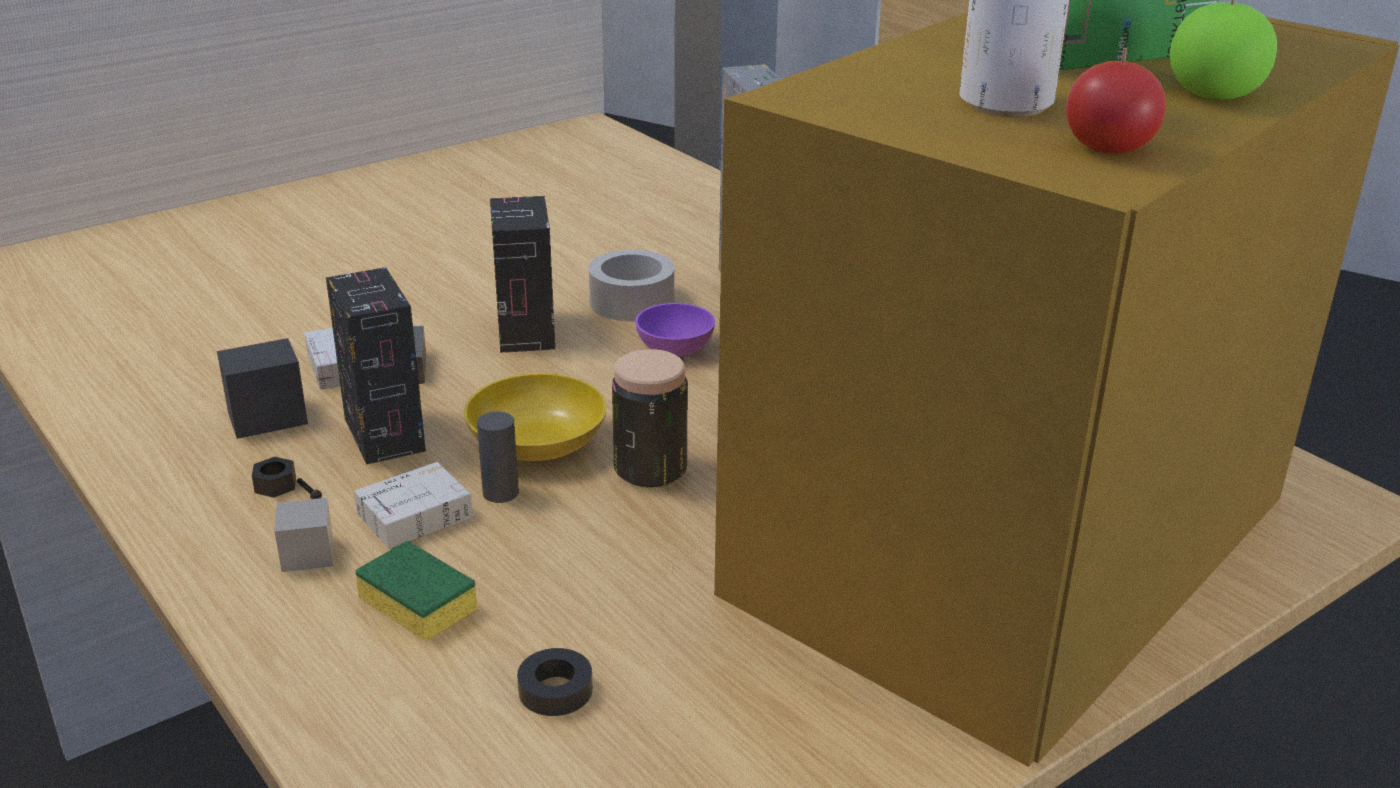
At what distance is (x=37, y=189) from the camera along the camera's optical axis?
187.3 centimetres

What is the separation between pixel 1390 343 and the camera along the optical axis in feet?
11.727

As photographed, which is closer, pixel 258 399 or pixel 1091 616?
pixel 1091 616

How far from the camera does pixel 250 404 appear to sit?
4.765ft

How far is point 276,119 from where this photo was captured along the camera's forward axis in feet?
6.684

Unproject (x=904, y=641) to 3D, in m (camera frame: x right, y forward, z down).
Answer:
(0.162, 1.107, 0.196)

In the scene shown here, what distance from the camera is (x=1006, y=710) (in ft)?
3.482

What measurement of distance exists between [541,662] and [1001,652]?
14.44 inches

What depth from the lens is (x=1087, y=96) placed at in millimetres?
902

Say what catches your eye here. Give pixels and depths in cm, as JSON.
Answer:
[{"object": "bowl", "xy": [542, 412], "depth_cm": 150.2}, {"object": "sponge", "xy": [416, 590], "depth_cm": 119.7}]

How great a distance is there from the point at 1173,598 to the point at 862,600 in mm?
293

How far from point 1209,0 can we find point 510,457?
0.735 m

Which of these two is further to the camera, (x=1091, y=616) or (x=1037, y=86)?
(x=1091, y=616)

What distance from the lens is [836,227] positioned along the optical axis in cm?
99.4

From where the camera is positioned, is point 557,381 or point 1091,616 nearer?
point 1091,616

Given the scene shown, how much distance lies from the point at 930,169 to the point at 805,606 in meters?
0.414

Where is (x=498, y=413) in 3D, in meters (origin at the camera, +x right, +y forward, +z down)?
(-0.195, 1.352, 0.019)

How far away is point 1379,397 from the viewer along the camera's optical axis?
3.334 m
